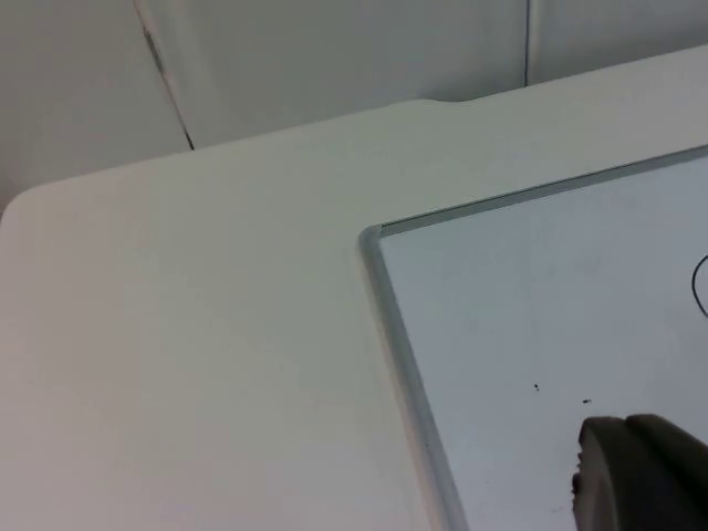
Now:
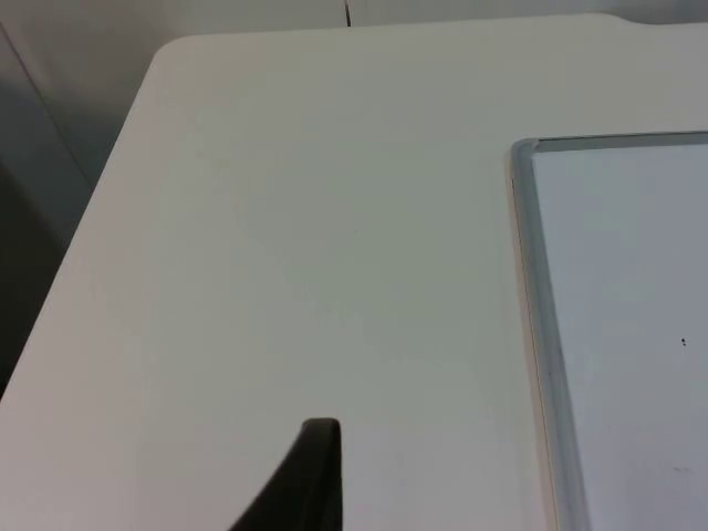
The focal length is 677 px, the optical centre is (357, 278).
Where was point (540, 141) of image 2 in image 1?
[383, 226]
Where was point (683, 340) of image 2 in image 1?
[536, 386]
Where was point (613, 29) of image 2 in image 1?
[429, 112]
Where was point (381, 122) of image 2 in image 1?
[236, 235]
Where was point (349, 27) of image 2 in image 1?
[192, 150]
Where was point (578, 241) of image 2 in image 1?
[431, 313]
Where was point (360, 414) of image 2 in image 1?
out of view
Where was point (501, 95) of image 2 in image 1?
[342, 190]
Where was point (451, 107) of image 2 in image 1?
[299, 209]
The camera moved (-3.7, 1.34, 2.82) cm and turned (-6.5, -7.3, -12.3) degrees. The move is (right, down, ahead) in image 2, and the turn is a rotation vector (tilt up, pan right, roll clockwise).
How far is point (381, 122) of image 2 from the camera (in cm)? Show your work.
Same point in image 1: (236, 235)
Lens distortion: small
Without the rotation = (236, 235) rotated by (6.5, 7.3, 12.3) degrees = (342, 143)
Shift in x = 342 - 381 = -39 px
Pixels from centre = 342 - 357 = -15 px
Depth = (focal length * move right - pixels from centre * move ahead) / shift = (677 * (-3.7) - (-15) * 2.82) / (-39) = (-2504.9 - (-42.3)) / (-39) = -2462.6 / (-39) = 63.1 cm
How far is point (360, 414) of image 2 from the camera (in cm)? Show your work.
Same point in image 1: out of view, so can't triangulate
Depth by eye: about 43.3 cm
